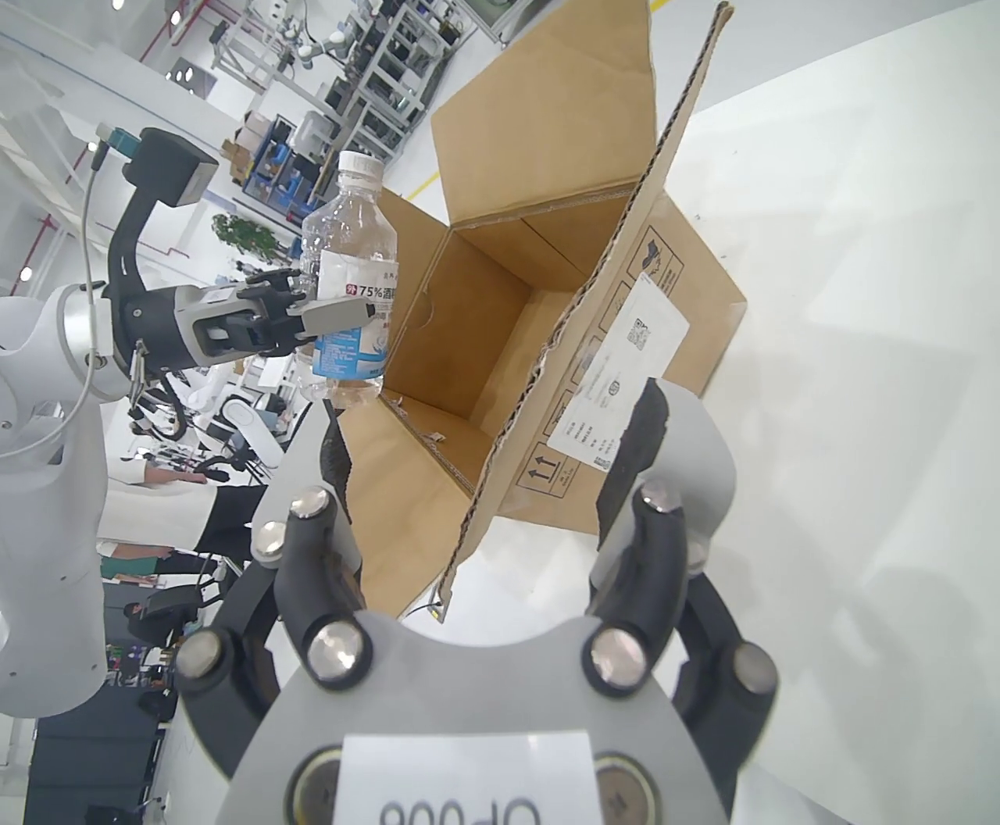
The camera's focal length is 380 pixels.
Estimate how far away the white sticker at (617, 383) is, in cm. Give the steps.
Physical size: about 12.0 cm
Endpoints: (575, 459), (667, 297)
Size in the image = sqrt((667 - 575)^2 + (459 - 297)^2) = 186 px
Depth = focal length * physical size / size in the image = 380 * 12.0 / 186 = 24.5 cm
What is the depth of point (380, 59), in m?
4.198
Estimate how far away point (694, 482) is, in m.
0.078
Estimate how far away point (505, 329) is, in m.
0.483
